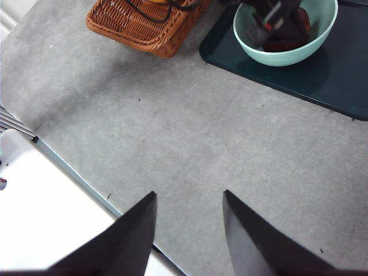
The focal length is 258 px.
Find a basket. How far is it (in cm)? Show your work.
Position in the image: (138, 26)
Edges: (89, 29), (191, 29)
Span in the image = 191 − 89 = 102 px
Actual span ≈ 17.4 cm
Depth = focal length × actual span / span in the image = 258 × 17.4 / 102 = 44.0 cm
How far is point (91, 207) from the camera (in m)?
0.377
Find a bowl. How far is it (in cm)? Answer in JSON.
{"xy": [284, 54], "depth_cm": 29.7}
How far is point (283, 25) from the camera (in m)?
0.304
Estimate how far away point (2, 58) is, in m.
0.632
